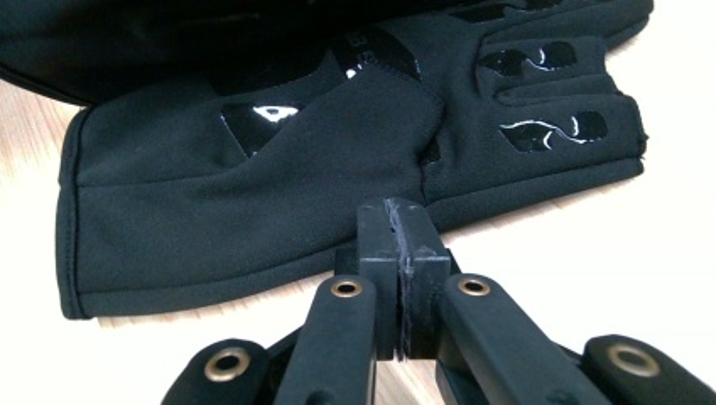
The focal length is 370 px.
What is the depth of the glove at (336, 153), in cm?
12.7
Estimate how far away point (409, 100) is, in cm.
13.7
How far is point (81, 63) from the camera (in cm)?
12.1
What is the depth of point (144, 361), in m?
0.113
